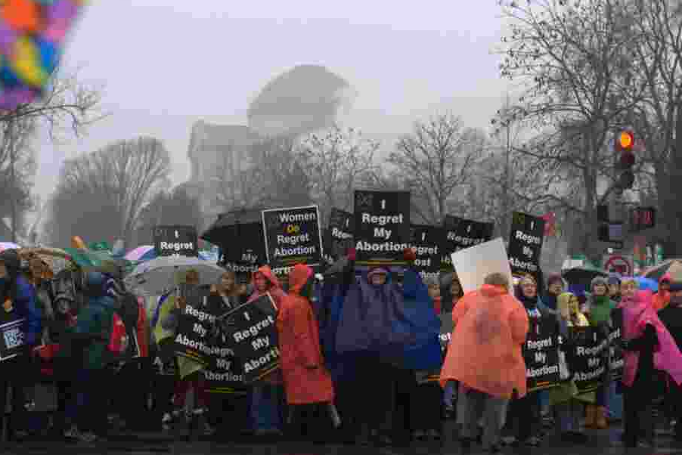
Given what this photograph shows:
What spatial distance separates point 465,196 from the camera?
58.1 m

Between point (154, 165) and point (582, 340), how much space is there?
65.9 meters

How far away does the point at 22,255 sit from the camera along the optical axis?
13.4 meters

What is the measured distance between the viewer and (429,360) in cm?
1224

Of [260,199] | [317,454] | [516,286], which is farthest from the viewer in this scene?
[260,199]

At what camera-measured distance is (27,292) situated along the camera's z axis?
1180 centimetres

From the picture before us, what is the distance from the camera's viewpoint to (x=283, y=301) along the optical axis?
12.4 meters

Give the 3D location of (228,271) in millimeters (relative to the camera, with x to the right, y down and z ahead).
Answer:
(-1159, 456, 13588)

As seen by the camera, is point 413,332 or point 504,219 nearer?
point 413,332

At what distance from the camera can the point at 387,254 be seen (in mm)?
12280

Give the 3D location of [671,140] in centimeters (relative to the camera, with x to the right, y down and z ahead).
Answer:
(1127, -295, 4464)

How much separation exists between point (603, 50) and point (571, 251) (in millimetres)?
22812

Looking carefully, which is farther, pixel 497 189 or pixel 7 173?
pixel 497 189

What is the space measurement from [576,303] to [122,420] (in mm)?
5153

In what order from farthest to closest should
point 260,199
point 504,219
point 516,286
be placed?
point 260,199, point 504,219, point 516,286

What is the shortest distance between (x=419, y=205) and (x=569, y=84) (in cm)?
2364

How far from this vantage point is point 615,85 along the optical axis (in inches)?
1699

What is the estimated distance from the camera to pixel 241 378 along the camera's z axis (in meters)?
13.0

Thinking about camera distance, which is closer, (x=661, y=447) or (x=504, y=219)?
(x=661, y=447)

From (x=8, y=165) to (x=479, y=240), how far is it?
30.1 feet

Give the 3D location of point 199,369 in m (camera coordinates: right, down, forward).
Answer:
(-1.40, 1.42, 13.13)

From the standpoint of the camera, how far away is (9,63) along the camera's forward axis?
4.73ft

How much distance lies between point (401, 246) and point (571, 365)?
89.4 inches
